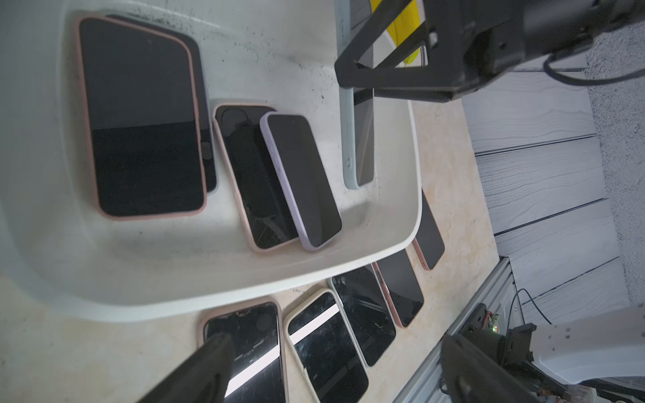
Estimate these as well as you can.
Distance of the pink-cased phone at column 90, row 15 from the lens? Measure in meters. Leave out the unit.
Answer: 0.173
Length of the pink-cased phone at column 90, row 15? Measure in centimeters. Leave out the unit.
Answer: 15.4
